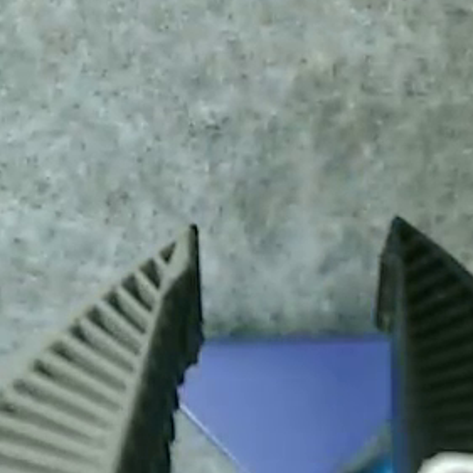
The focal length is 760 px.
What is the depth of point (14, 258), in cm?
15.3
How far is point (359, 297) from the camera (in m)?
0.16
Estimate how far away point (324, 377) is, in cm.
14.6
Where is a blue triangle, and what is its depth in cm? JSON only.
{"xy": [292, 406], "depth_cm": 14.5}
